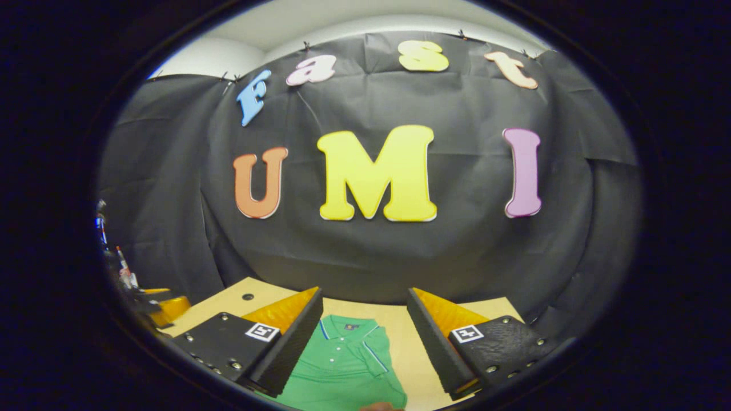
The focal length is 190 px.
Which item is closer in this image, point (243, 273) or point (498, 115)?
point (498, 115)

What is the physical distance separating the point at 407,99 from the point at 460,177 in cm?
34.0

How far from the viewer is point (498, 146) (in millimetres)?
431

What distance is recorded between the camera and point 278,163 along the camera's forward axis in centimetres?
60.5

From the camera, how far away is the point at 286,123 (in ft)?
1.950

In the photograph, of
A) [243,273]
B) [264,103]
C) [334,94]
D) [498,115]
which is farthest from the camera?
[243,273]

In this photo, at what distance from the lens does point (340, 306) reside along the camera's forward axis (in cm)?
56.0

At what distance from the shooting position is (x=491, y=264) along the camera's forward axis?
48.3cm

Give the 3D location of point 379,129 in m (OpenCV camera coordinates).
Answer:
(0.038, -0.279, 0.509)

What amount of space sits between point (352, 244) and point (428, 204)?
25.9 cm

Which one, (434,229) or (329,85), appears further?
(329,85)

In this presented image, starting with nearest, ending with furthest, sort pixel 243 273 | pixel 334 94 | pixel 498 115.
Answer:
pixel 498 115
pixel 334 94
pixel 243 273

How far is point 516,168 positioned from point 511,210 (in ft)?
0.506

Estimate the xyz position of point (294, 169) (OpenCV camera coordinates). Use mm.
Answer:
(-252, -158, 588)

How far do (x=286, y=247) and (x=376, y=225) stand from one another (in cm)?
34.7

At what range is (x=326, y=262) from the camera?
0.574m

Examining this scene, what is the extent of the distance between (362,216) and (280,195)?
316 mm

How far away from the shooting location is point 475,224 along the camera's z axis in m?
0.465

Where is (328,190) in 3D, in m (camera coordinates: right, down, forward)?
(-0.119, -0.066, 0.552)

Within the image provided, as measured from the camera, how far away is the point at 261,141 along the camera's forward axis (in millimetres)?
625

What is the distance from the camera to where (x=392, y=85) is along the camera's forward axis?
0.498 m

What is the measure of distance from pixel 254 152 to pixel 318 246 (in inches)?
20.70

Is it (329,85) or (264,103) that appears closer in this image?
(329,85)
